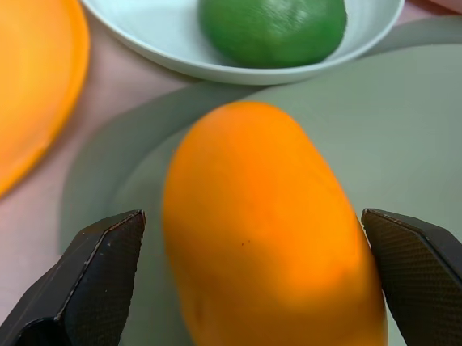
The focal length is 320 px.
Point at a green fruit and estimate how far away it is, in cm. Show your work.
Pixel: (260, 32)
Edge pixels: (203, 32), (344, 32)
Size in pixels = 344 - 203 = 141 px
Physical size: about 6.8 cm
Depth = focal length * physical size / size in pixels = 320 * 6.8 / 141 = 15.4 cm
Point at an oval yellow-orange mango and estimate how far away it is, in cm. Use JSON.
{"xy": [277, 276], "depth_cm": 7.4}
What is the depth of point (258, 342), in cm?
7.3
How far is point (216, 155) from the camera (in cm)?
9.1
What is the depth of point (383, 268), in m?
0.09
